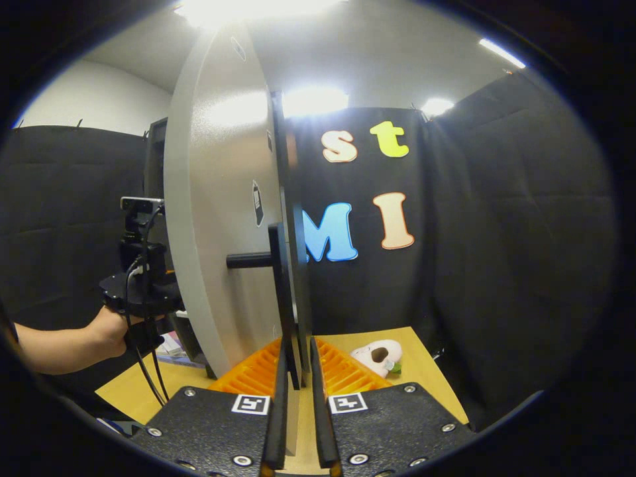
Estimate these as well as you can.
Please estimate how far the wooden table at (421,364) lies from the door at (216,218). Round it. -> 79 centimetres
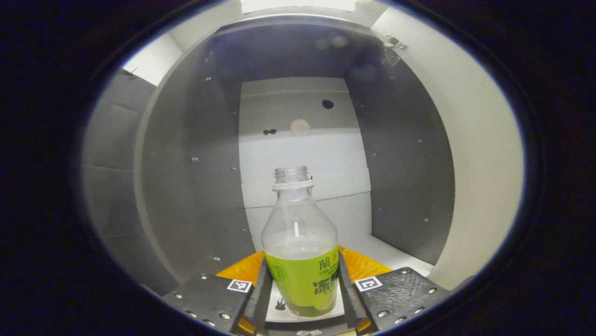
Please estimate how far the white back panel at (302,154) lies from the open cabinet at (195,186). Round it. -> 30 centimetres
